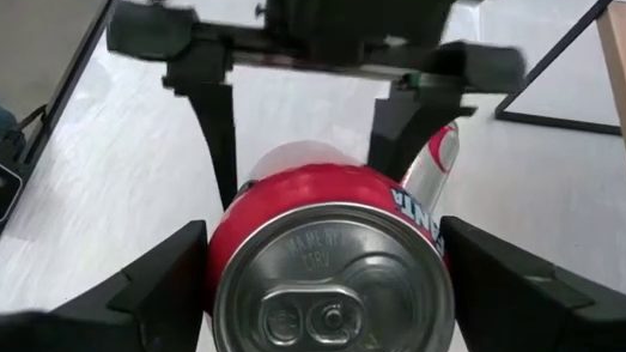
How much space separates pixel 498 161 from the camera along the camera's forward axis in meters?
0.400

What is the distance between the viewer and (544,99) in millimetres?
435

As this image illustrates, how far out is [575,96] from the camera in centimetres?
44.1

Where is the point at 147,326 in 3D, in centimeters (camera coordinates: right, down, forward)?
(-2.9, 2.6, 6.6)

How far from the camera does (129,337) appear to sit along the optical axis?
0.060m

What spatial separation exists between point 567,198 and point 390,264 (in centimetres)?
37.7

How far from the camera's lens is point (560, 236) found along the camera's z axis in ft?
1.218

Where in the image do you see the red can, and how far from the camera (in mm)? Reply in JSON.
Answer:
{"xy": [329, 313], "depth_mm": 85}

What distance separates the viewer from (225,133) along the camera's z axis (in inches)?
6.72

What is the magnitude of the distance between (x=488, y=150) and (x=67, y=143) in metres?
0.422

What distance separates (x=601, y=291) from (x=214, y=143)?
0.144 meters

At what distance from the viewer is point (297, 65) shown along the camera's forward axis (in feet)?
0.586

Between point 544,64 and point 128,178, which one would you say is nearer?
point 128,178

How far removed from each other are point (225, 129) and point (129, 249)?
220 millimetres

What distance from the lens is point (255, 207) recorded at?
3.65 inches

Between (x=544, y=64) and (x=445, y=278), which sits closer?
(x=445, y=278)

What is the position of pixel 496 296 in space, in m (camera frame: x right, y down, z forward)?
(0.037, 0.025, 0.082)
